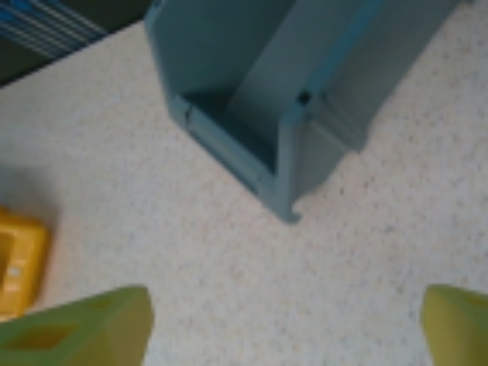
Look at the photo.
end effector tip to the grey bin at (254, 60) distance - 272 mm
